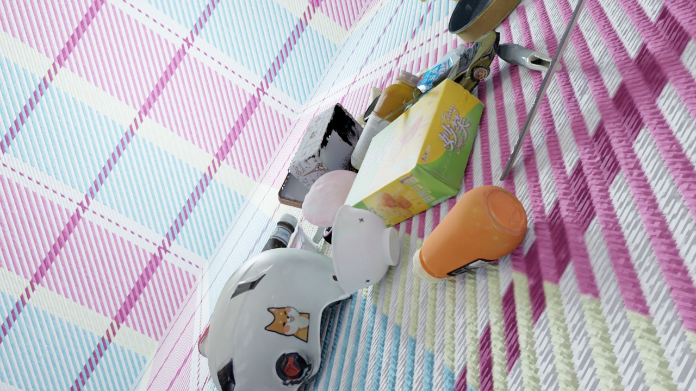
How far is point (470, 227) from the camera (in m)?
0.460
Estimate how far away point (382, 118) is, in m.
0.847
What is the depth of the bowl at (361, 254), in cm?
65.2
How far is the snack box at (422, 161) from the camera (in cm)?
71.6
